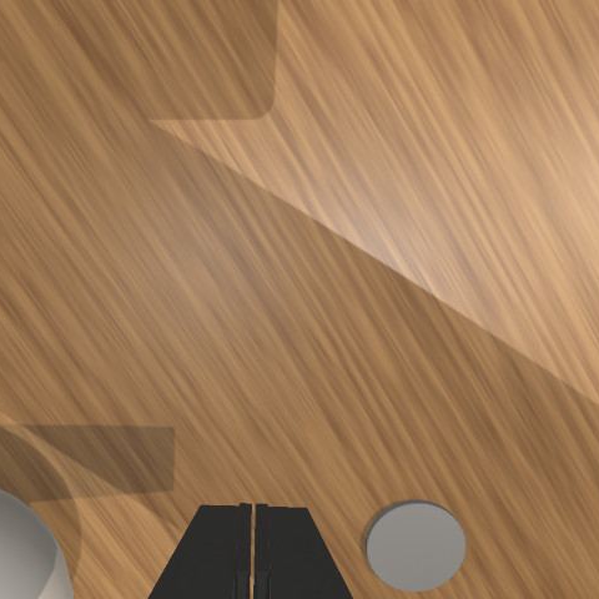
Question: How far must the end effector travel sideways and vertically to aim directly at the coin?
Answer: 4.0 centimeters to the right, then 2.3 centimeters down

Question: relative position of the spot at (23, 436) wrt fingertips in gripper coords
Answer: 5.7 centimeters to the left, then 0.4 centimeters up, then 3.8 centimeters forward

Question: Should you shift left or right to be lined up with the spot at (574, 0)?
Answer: Right

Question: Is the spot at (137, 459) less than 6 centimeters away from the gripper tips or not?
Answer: Yes

